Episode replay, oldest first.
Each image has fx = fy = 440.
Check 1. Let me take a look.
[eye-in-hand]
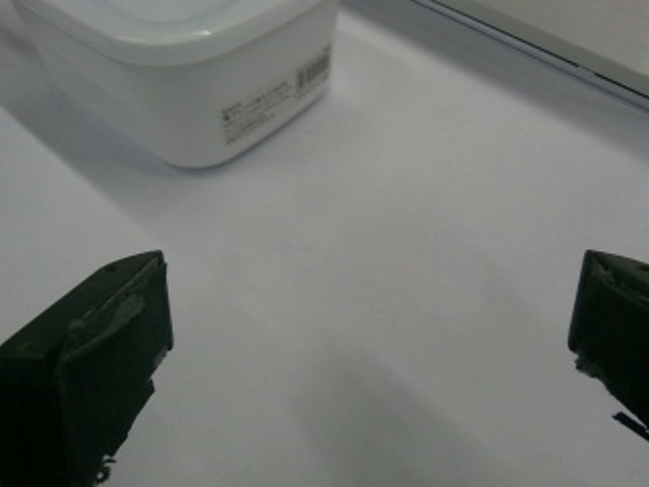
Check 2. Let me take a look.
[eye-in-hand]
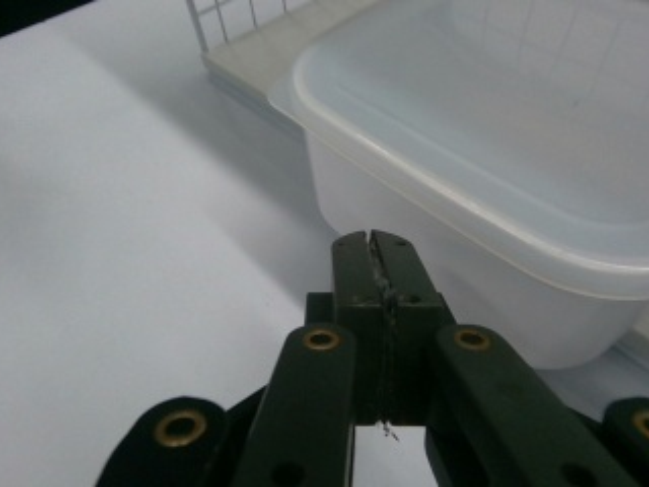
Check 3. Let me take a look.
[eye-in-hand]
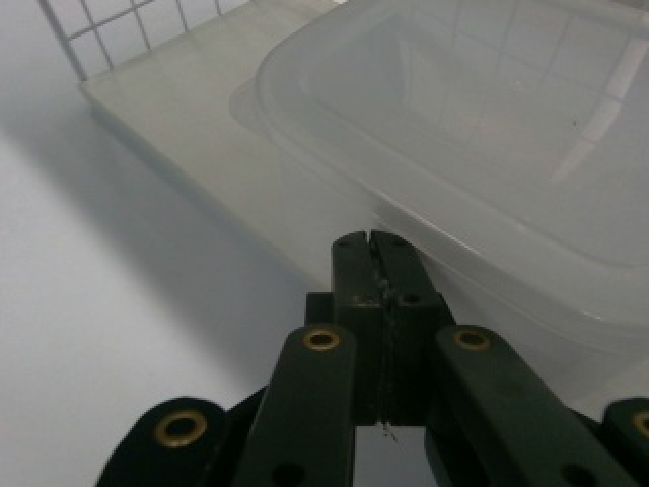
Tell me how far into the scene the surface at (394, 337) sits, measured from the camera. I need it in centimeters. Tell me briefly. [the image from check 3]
Estimated at 7.9 cm.
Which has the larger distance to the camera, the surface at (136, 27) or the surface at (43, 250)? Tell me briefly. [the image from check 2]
The surface at (136, 27), by depth.
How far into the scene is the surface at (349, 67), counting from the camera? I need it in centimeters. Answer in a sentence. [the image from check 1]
It's roughly 24.7 cm from the lens.
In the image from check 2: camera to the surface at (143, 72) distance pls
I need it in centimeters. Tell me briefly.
29.6 cm.
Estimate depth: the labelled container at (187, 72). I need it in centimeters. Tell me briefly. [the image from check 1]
Maybe 14.9 cm.
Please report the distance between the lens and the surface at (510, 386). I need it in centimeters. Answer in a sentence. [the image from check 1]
The depth is 14.4 cm.
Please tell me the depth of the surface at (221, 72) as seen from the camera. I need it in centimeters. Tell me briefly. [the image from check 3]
Roughly 23.3 cm.
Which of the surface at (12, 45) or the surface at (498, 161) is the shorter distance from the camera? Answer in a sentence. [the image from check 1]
I'd say the surface at (498, 161).
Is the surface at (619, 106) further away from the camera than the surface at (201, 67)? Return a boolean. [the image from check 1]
True
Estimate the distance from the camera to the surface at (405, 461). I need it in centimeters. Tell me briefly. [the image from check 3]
13.5 cm from the camera.
